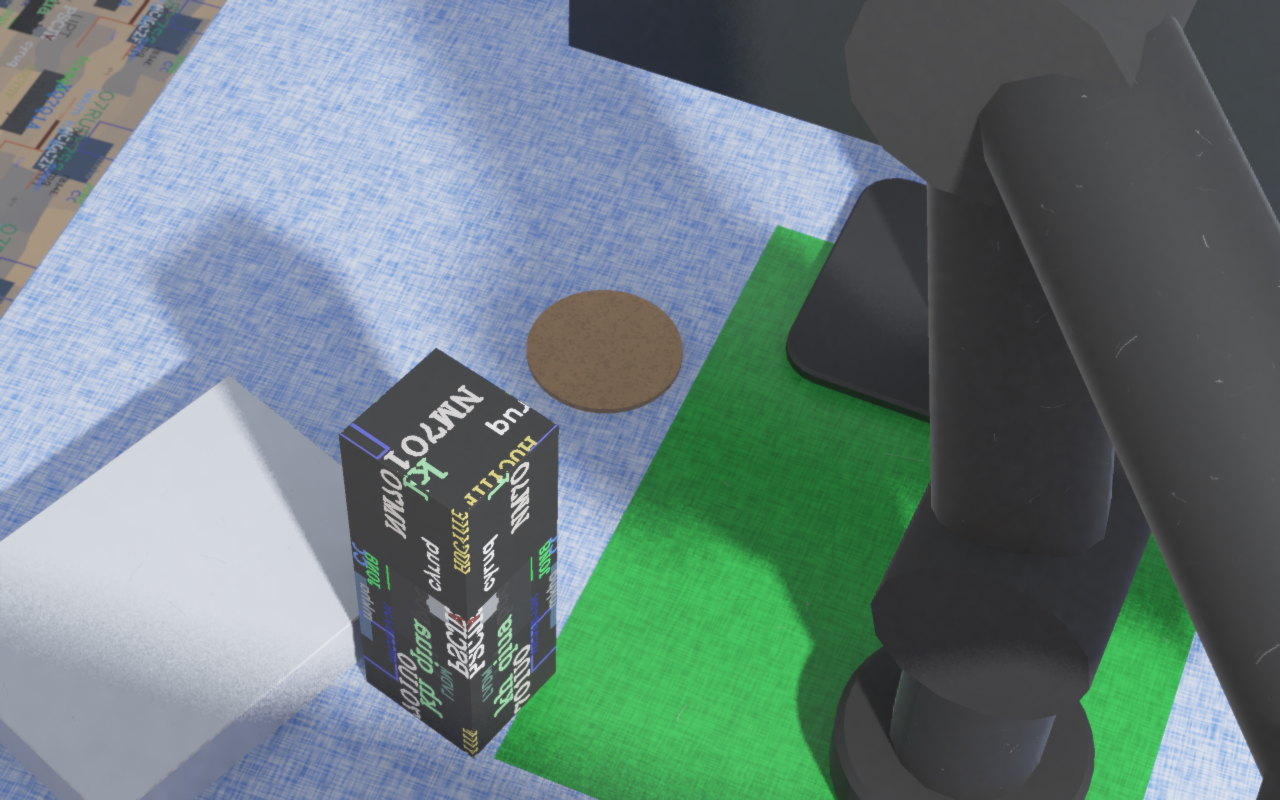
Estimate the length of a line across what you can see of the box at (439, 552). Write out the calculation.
True size ≈ 9.4 cm
Opposite edges: (352, 551), (556, 554)
Apparent size = √((556 − 352)² + (554 − 551)²) = 204 px
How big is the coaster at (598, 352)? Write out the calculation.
True size ≈ 8.8 cm
Opposite edges: (527, 352), (682, 352)
Apparent size = 682 − 527 = 155 px
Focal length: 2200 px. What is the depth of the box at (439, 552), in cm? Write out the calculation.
Distance = focal length × true size ÷ apparent size = 2200 × 9.4 ÷ 204 = 101.4 cm
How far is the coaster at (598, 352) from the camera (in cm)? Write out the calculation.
Distance = focal length × true size ÷ apparent size = 2200 × 8.8 ÷ 155 = 124.9 cm
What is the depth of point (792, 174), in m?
1.34
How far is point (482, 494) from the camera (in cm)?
93.0
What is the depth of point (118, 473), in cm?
113.6
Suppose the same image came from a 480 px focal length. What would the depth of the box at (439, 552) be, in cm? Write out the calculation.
Distance = focal length × true size ÷ apparent size = 480 × 9.4 ÷ 204 = 22.1 cm
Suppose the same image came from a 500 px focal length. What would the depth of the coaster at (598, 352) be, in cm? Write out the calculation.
Distance = focal length × true size ÷ apparent size = 500 × 8.8 ÷ 155 = 28.4 cm
